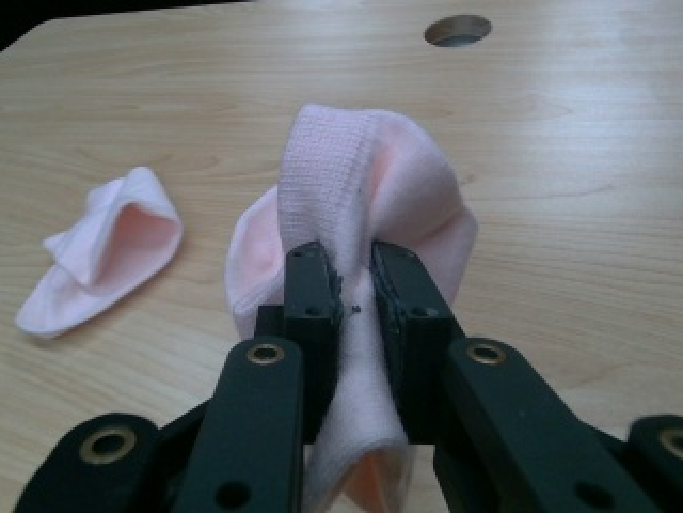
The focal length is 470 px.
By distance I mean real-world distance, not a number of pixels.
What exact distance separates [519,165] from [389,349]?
0.680 ft

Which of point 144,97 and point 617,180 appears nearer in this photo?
point 617,180

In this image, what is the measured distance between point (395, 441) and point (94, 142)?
38.0 cm

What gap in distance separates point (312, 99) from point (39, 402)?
257 millimetres

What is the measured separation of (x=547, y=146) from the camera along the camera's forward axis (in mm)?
264

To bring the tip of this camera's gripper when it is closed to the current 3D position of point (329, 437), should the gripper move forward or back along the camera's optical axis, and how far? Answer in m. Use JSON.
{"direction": "back", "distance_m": 0.039}

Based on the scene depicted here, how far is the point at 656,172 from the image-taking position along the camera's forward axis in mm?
239

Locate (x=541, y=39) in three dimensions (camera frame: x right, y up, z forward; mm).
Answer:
(139, 152, 333)

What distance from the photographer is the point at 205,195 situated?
0.961 ft

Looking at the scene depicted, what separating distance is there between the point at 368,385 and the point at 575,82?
28.9 cm

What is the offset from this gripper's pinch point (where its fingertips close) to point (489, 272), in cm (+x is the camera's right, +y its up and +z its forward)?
(6.6, -0.1, 10.5)

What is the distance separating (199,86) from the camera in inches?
15.26

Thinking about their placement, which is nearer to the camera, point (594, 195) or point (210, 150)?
point (594, 195)

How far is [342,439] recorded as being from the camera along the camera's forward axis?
7.1cm

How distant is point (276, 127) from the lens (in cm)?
32.7

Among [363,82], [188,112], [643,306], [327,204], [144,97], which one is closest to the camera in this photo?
[327,204]

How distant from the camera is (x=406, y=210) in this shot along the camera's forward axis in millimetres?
102

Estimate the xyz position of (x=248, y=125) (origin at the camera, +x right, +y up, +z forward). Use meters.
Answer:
(-0.068, 0.096, 0.335)

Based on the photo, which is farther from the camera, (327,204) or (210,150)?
(210,150)

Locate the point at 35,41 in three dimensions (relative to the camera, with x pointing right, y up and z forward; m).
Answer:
(-0.380, 0.266, 0.546)

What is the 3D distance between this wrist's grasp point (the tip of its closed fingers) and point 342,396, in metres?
0.039

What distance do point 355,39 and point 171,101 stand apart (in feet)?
0.531

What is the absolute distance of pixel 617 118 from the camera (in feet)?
0.879

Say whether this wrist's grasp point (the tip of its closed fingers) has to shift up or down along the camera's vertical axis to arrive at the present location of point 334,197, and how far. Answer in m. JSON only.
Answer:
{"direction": "up", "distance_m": 0.019}

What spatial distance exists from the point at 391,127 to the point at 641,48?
0.957 feet

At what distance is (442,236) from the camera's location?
12.3cm

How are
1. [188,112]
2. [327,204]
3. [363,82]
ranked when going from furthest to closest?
[188,112] → [363,82] → [327,204]
